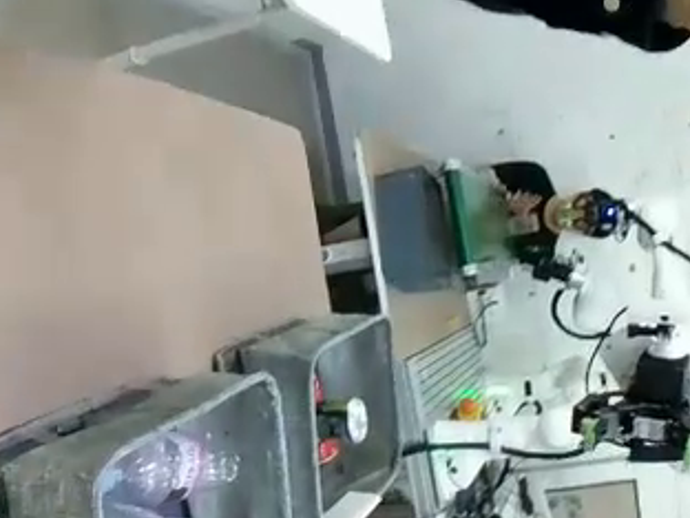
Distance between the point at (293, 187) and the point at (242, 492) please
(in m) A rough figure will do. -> approx. 0.5 m
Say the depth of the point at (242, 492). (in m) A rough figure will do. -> approx. 0.7 m
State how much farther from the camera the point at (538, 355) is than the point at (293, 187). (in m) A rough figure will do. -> approx. 1.9 m
